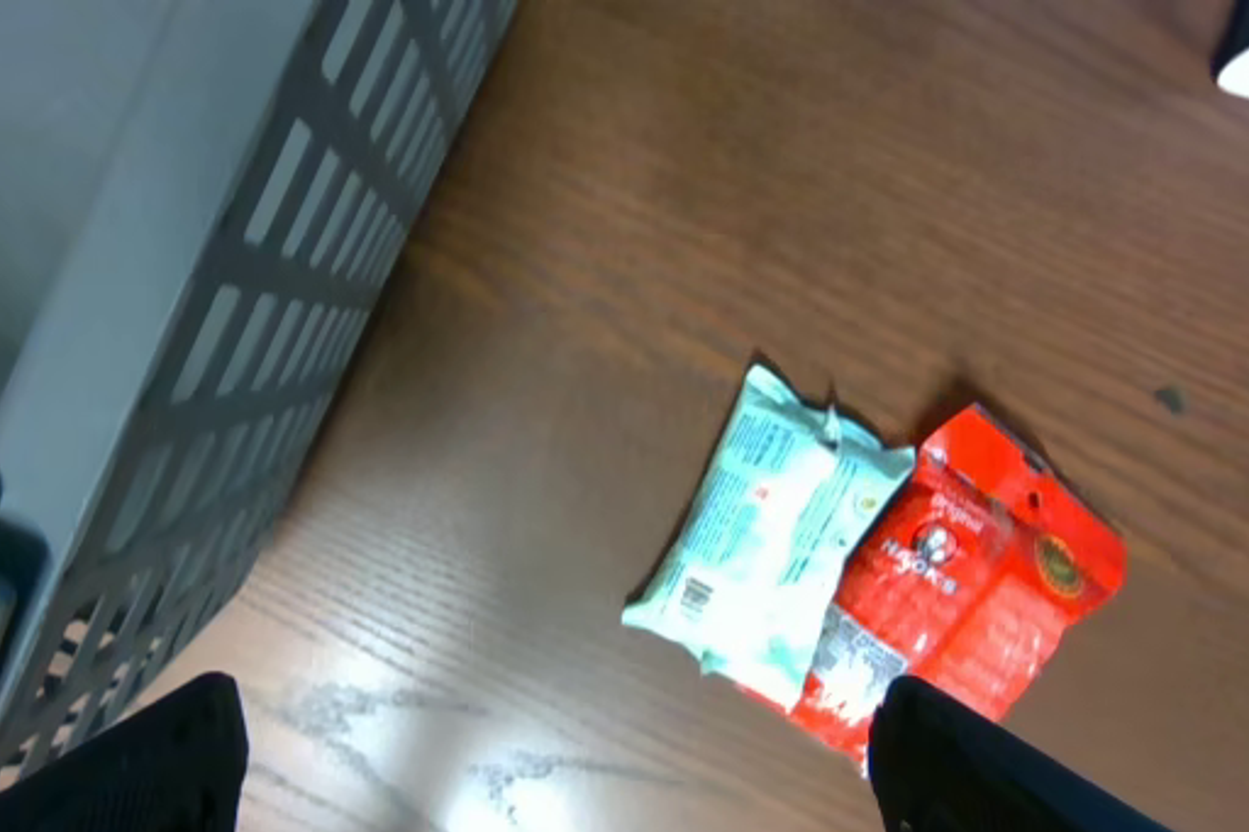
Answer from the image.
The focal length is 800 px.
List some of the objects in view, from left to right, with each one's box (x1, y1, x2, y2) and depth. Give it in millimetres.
white plastic packet: [622, 364, 915, 710]; 345 mm
red plastic packet: [793, 405, 1125, 764]; 335 mm

